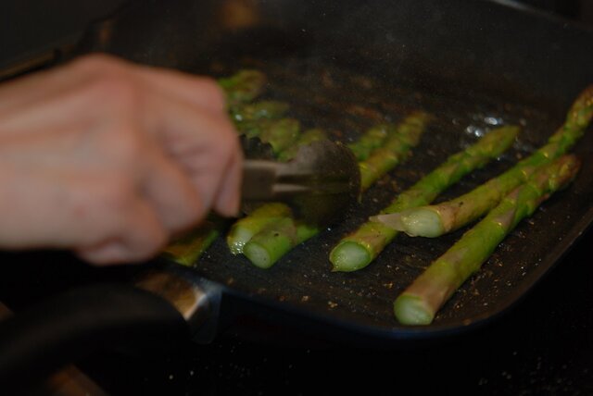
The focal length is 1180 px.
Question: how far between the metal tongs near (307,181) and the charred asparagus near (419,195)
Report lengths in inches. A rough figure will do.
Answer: approximately 5 inches

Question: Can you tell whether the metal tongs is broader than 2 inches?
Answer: no

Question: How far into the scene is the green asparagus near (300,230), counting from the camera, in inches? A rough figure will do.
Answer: approximately 24 inches

